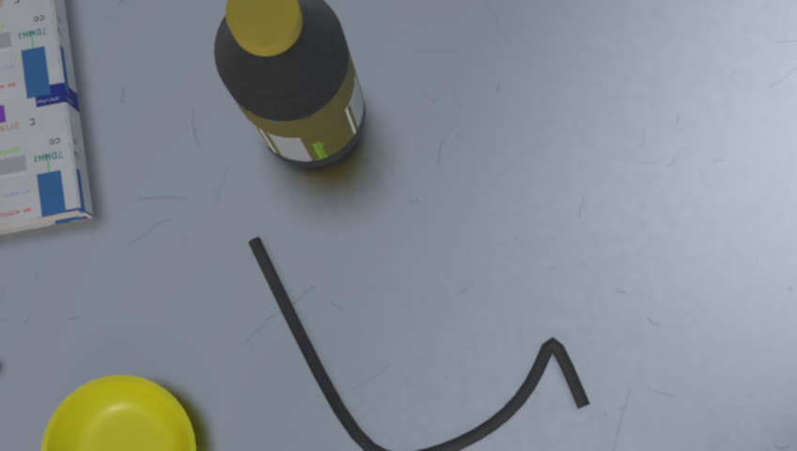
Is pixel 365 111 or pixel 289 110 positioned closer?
pixel 289 110

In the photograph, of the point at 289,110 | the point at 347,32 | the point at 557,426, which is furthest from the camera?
the point at 347,32

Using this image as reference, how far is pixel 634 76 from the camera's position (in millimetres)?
673

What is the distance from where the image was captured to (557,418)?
64.5 cm

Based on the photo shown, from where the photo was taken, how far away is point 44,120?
26.13 inches

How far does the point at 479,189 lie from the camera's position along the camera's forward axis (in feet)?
2.189

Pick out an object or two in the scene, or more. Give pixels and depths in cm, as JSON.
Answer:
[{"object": "bottle", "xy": [291, 77], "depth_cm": 54.9}]

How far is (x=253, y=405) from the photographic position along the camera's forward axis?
2.147 ft

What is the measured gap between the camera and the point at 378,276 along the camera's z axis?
2.173 ft

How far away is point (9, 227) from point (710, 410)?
372 millimetres

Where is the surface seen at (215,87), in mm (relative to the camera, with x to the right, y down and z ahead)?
(-97, -73, 685)

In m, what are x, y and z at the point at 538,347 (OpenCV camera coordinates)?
(0.071, 0.062, 0.652)

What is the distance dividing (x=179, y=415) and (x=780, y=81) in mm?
352

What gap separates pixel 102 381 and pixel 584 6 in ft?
1.036

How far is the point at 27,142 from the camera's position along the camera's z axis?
66.2 cm

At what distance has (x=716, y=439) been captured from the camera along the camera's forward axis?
2.096ft

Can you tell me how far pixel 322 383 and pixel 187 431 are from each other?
0.071 meters

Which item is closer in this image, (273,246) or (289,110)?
(289,110)
